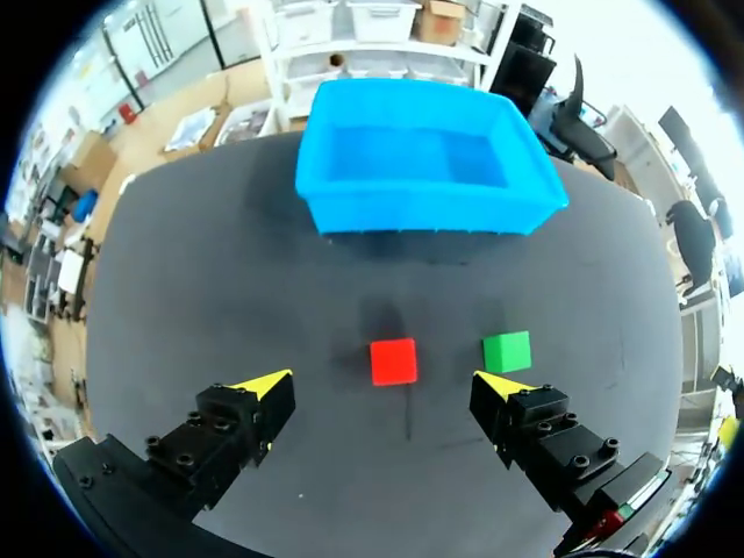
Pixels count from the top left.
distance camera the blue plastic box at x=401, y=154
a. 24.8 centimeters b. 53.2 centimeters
a. 24.8 centimeters
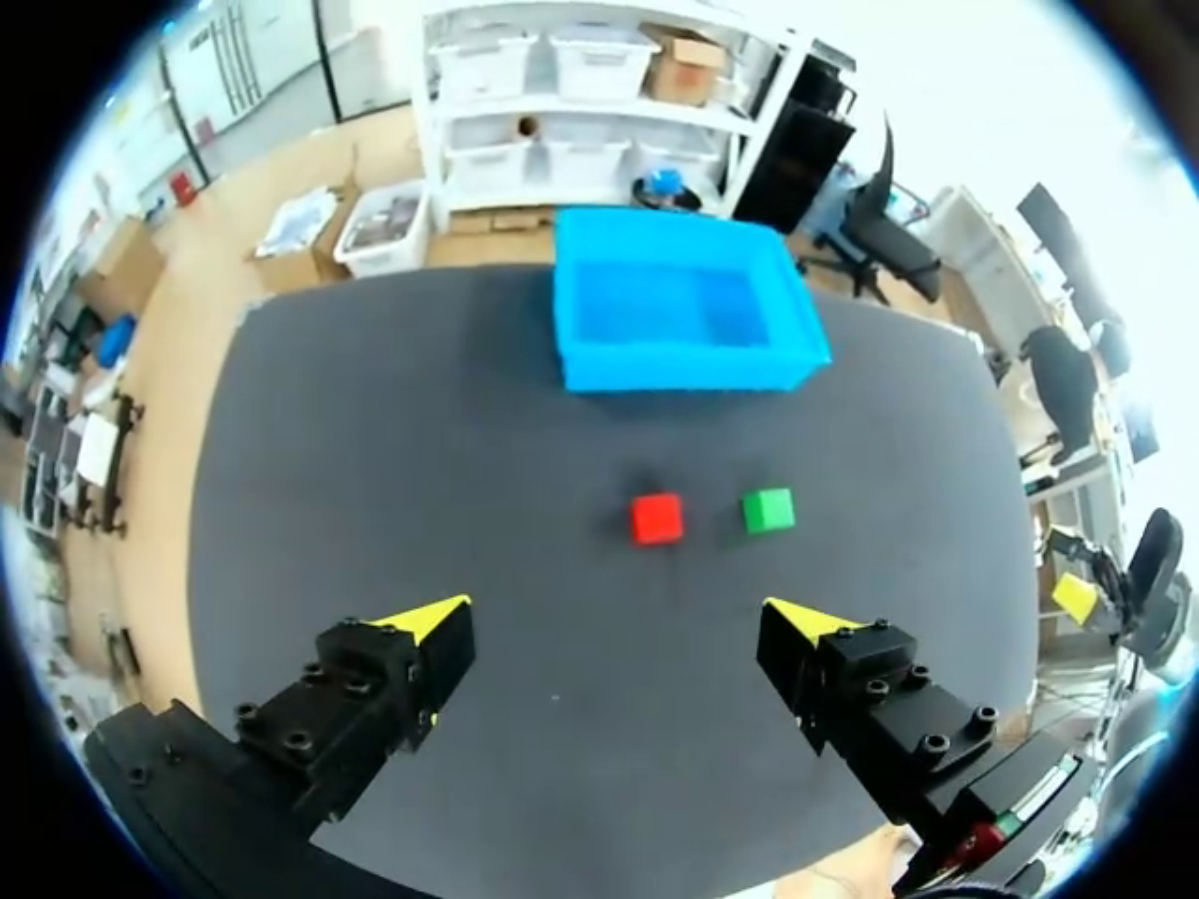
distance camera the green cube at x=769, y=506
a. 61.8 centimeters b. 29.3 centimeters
b. 29.3 centimeters
